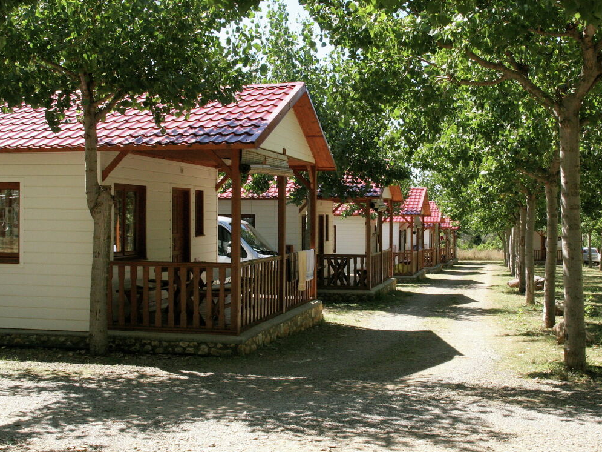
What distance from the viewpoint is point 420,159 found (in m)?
16.0

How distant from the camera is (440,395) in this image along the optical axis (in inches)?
306

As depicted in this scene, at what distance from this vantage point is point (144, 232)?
11997mm

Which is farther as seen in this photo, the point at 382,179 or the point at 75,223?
the point at 382,179

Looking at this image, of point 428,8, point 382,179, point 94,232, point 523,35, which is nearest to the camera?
point 428,8

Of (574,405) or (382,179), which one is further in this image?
(382,179)

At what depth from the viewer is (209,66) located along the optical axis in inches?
386

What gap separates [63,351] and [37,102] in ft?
12.3

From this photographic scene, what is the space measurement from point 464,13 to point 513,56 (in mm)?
3721

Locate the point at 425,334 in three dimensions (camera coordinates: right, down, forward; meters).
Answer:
(2.46, 2.15, 13.41)

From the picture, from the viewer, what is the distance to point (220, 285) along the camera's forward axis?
9.95 meters

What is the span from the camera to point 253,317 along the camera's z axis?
11350mm

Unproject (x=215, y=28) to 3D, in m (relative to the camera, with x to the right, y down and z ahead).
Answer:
(-1.23, -2.84, 9.90)

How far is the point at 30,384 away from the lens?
26.6ft

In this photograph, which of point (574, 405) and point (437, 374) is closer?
point (574, 405)

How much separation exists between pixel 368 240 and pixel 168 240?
10.4 metres

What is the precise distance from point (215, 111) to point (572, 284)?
600cm

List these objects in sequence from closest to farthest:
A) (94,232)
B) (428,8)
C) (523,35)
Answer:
1. (428,8)
2. (523,35)
3. (94,232)

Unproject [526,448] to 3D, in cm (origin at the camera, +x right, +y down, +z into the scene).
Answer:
(189, 186, 565)

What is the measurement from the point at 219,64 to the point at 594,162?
24.6 ft

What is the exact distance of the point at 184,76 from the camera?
30.7ft

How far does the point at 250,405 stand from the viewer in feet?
23.8

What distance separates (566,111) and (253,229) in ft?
38.4
